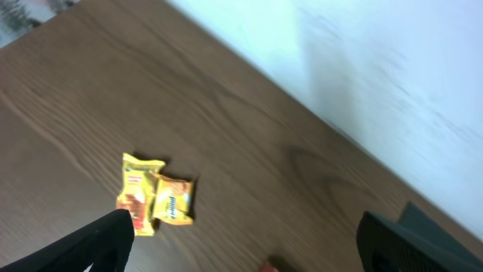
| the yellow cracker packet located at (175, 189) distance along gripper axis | 238 millimetres |
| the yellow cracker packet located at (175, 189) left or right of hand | left |
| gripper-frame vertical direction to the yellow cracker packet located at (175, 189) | down |
